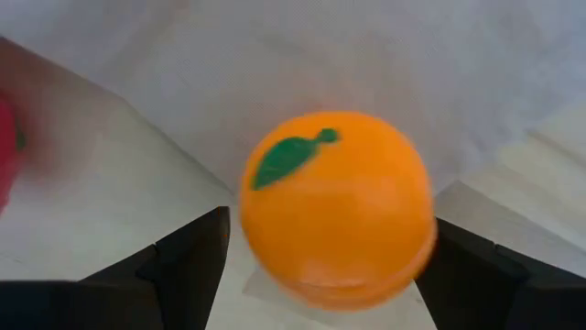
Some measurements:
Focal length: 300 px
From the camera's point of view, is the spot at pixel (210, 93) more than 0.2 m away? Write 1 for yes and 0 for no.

0

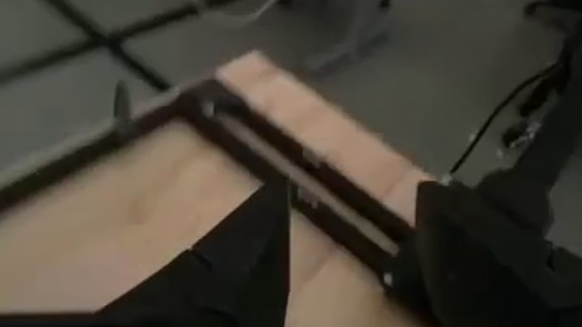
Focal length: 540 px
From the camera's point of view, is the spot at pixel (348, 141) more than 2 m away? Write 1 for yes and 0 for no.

0

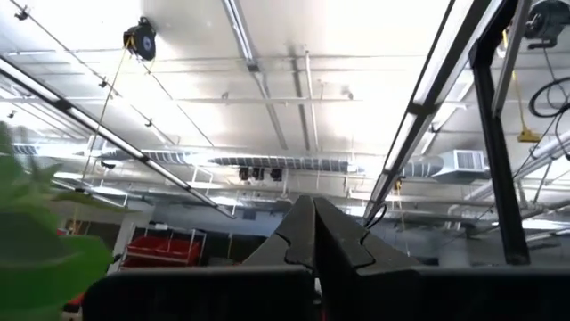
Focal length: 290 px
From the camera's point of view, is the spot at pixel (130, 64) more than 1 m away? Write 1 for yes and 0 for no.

1

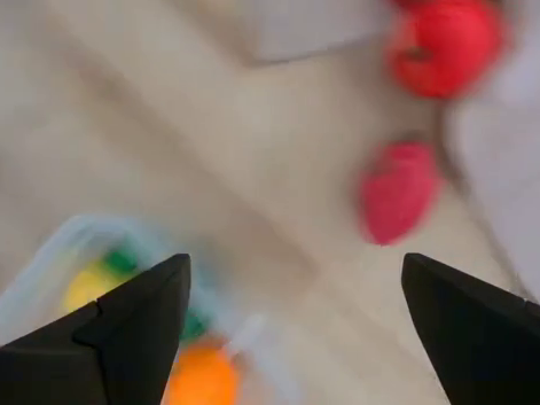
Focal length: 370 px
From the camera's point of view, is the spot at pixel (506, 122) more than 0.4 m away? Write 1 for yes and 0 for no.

0

